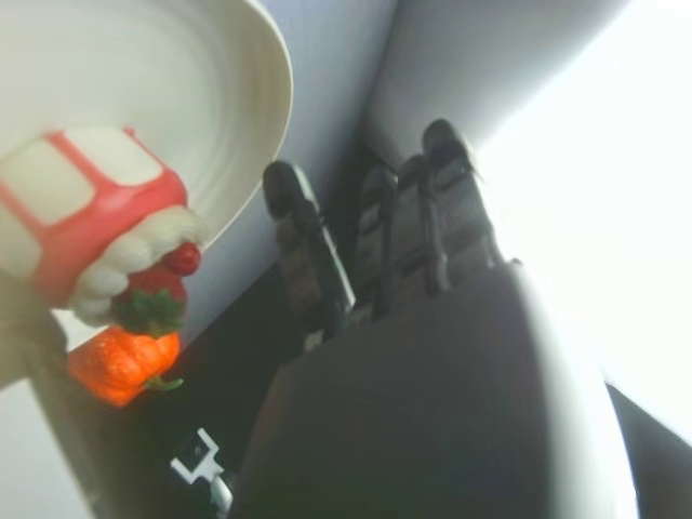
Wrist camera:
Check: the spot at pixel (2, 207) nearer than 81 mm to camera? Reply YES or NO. NO.
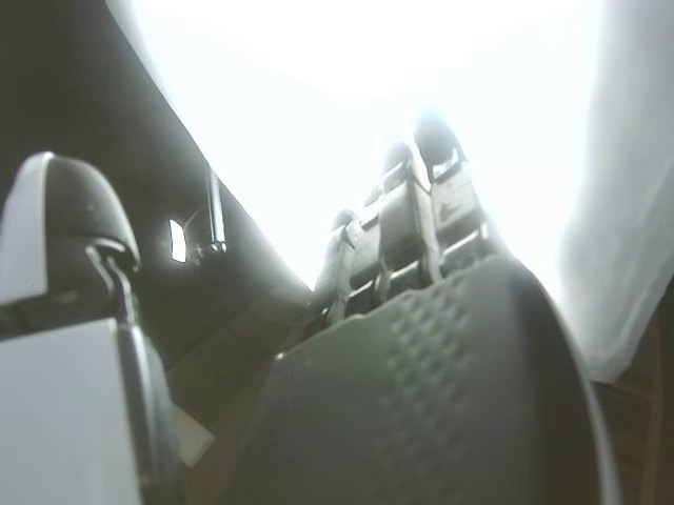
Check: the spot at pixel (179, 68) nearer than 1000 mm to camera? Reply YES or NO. YES.
